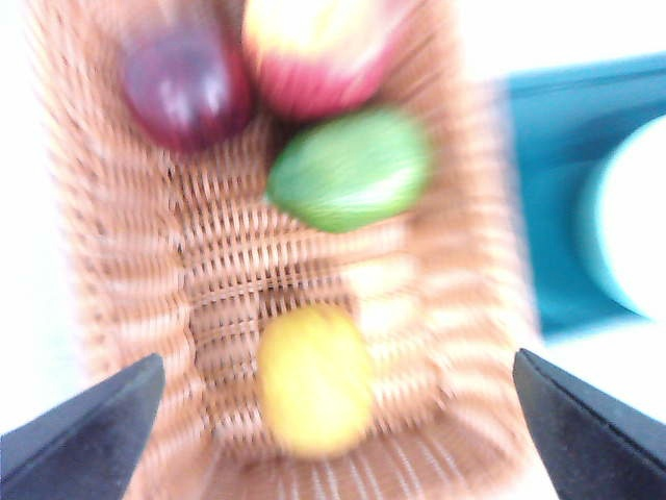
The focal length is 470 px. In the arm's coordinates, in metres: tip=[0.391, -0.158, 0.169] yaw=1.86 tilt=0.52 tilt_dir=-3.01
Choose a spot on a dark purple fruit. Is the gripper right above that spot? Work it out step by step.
Dark purple fruit: at (185, 83)
Where the gripper would land: (325, 347)
Gap right in the image ~ -0.061 m
Gap up in the image ~ 0.114 m
Image right, in the arm's axes = (cos(yaw), sin(yaw)) = (cos(1.86), sin(1.86)) = (-0.285, 0.958)
Image up, in the arm's axes = (-sin(yaw), cos(yaw)) = (-0.958, -0.285)
Move = gap right * image right + gap up * image up = -0.061 * (-0.285, 0.958) + 0.114 * (-0.958, -0.285) = (-0.092, -0.091) m
Target = tip + move = (0.391, -0.158) + (-0.092, -0.091) = (0.299, -0.249) m
Length of the move = sqrt((-0.092)**2 + (-0.091)**2) = 0.129 m
Lined up (within 0.02 m)? 0.129 >= 0.02, so no
